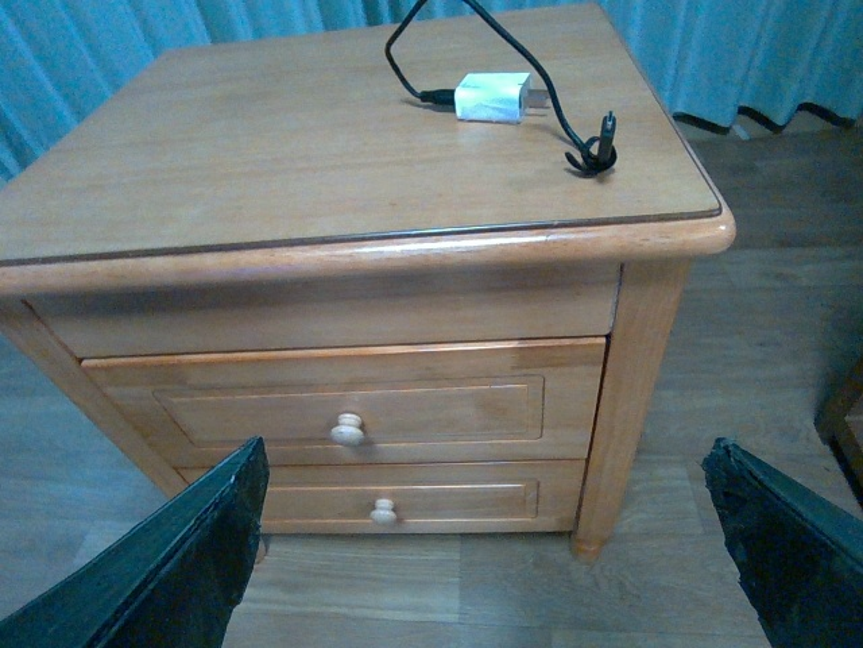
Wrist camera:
Distance from the claw tips to the drawer located at (483, 401) is estimated at 29.5 centimetres.
Compared with the jaws, the small round knob located at (345, 432) is off to the left.
Looking down the gripper's axis, the fingertips are behind the small round knob located at (345, 432) by 22.8 centimetres.
